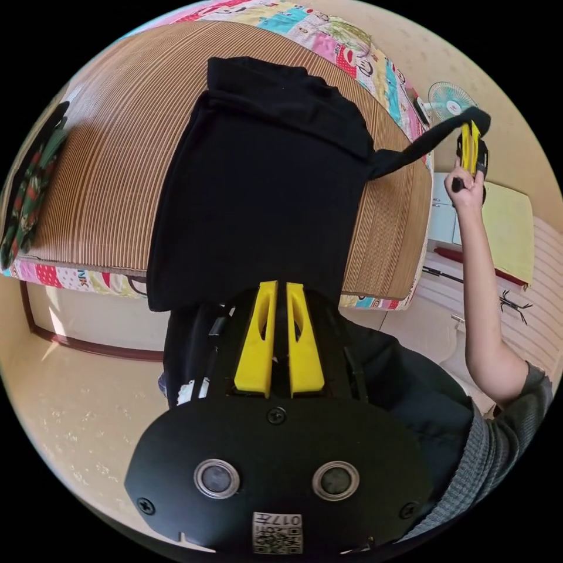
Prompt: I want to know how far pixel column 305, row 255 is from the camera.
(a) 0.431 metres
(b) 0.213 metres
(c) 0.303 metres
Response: (a) 0.431 metres

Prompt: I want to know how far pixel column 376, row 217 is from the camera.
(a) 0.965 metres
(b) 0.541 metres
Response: (b) 0.541 metres

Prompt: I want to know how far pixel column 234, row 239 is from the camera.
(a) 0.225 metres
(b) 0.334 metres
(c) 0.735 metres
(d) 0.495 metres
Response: (b) 0.334 metres

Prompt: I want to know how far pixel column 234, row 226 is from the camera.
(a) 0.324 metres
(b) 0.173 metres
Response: (a) 0.324 metres

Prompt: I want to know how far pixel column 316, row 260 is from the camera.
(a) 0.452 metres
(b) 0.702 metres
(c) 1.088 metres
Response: (a) 0.452 metres

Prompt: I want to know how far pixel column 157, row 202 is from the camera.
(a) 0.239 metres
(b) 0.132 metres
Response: (a) 0.239 metres

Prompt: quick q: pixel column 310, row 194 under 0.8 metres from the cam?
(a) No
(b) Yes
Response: (b) Yes

